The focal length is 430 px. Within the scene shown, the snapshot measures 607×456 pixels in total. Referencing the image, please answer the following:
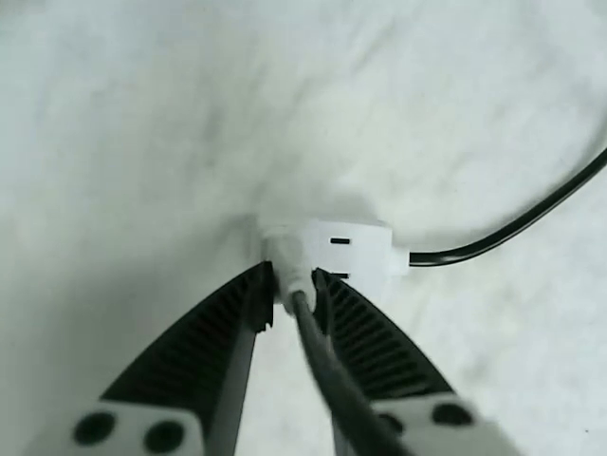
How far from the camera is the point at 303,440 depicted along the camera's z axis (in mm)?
170

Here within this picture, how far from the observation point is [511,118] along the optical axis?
166mm

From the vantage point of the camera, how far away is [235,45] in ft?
0.56

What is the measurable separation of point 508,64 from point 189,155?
0.421 feet

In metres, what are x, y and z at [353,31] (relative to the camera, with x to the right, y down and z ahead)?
(0.021, -0.074, 0.169)

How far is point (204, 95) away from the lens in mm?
170

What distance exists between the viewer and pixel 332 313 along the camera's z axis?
0.368ft

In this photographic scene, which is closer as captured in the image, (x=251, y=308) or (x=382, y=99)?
(x=251, y=308)

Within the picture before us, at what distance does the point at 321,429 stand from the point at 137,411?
0.11 meters

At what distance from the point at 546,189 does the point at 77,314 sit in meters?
0.19

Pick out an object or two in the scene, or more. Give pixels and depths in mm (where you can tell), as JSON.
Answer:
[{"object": "white outlet socket", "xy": [356, 253], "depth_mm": 150}, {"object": "black socket cable", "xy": [511, 227]}, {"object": "small white plug", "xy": [288, 262], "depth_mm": 136}]

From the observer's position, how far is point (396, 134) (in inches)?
6.60

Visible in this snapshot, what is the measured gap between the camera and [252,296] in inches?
4.73

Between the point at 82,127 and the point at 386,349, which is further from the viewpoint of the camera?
the point at 82,127

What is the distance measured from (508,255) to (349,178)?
6.9cm

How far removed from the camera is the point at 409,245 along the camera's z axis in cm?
16.9

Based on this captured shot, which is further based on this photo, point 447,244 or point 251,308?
point 447,244

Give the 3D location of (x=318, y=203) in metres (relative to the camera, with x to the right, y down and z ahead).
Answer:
(0.008, -0.007, 0.168)
